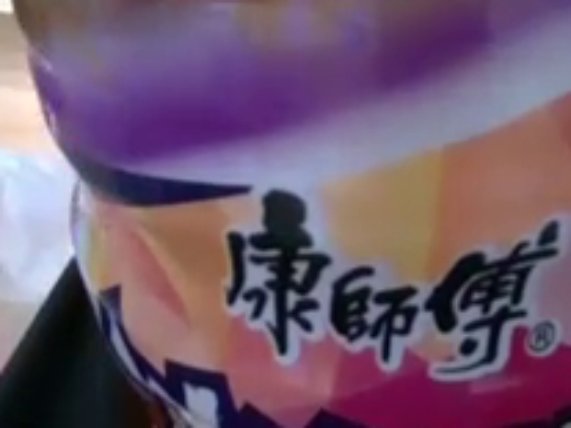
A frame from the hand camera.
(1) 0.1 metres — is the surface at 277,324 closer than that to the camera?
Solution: yes
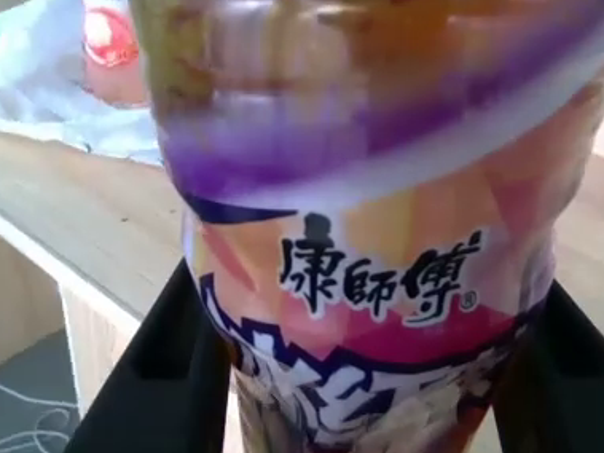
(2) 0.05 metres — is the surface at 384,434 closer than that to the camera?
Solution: no
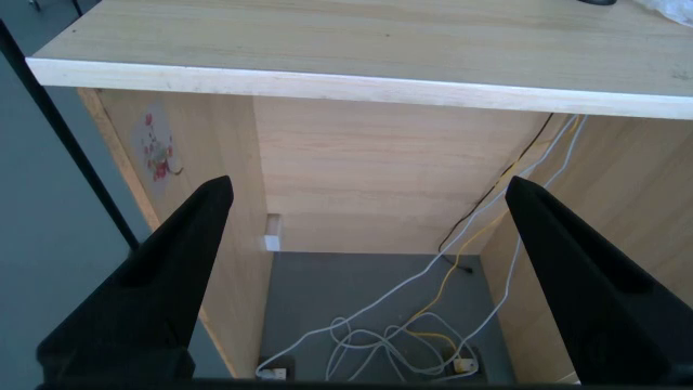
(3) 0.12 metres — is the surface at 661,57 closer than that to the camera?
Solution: no
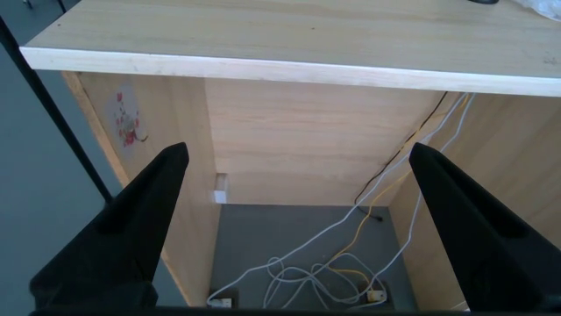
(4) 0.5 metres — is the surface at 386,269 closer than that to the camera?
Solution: no
